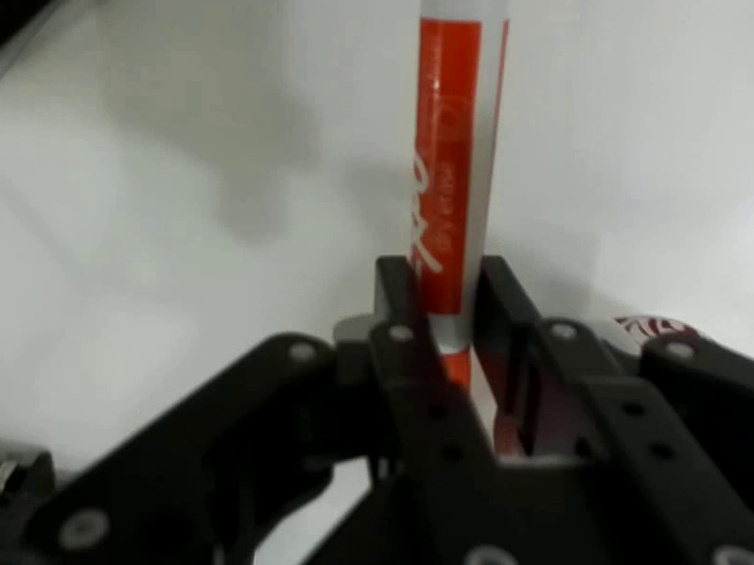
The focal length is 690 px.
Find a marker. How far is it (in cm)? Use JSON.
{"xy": [454, 140], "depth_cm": 14.1}
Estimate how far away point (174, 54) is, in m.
0.204
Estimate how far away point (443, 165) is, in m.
0.144
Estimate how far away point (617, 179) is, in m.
0.217
